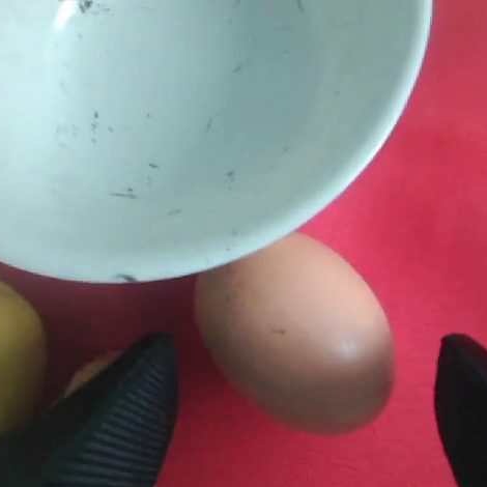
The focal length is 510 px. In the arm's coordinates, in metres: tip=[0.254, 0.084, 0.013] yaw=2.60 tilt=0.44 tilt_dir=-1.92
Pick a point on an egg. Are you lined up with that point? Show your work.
Egg: pixel (293, 326)
Where the gripper would land: (311, 372)
Error right in the picture ≈ -0.004 m
Error up in the picture ≈ 0.011 m
Picture right, in the arm's axes = (cos(yaw), sin(yaw)) = (cos(2.60), sin(2.60)) = (-0.857, 0.516)
Picture up, in the arm's axes = (-sin(yaw), cos(yaw)) = (-0.516, -0.857)
Move = error right * picture right + error up * picture up = -0.004 * (-0.857, 0.516) + 0.011 * (-0.516, -0.857) = (-0.002, -0.011) m
New position = tip + move = (0.254, 0.084) + (-0.002, -0.011) = (0.252, 0.073) m
Length of the move = sqrt((-0.002)^2 + (-0.011)^2) = 0.011 m
Lined up (within 0.02 m)? 0.011 < 0.02, so yes
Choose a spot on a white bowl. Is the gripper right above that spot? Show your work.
White bowl: pixel (158, 137)
Where the gripper would land: (311, 372)
Error right in the picture ≈ -0.049 m
Error up in the picture ≈ 0.062 m
Picture right, in the arm's axes = (cos(yaw), sin(yaw)) = (cos(2.60), sin(2.60)) = (-0.857, 0.516)
Picture up, in the arm's axes = (-sin(yaw), cos(yaw)) = (-0.516, -0.857)
Move = error right * picture right + error up * picture up = -0.049 * (-0.857, 0.516) + 0.062 * (-0.516, -0.857) = (0.010, -0.078) m
New position = tip + move = (0.254, 0.084) + (0.010, -0.078) = (0.264, 0.006) m
Length of the move = sqrt(0.010^2 + (-0.078)^2) = 0.079 m
Lined up (within 0.02 m)? 0.079 >= 0.02, so no
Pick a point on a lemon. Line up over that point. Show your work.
Lemon: pixel (10, 341)
Where the gripper would land: (311, 372)
Error right in the picture ≈ -0.069 m
Error up in the picture ≈ 0.006 m
Picture right, in the arm's axes = (cos(yaw), sin(yaw)) = (cos(2.60), sin(2.60)) = (-0.857, 0.516)
Picture up, in the arm's axes = (-sin(yaw), cos(yaw)) = (-0.516, -0.857)
Move = error right * picture right + error up * picture up = -0.069 * (-0.857, 0.516) + 0.006 * (-0.516, -0.857) = (0.056, -0.041) m
New position = tip + move = (0.254, 0.084) + (0.056, -0.041) = (0.310, 0.043) m
Length of the move = sqrt(0.056^2 + (-0.041)^2) = 0.069 m
Lined up before the move (within 0.02 m)? 0.069 >= 0.02, so no
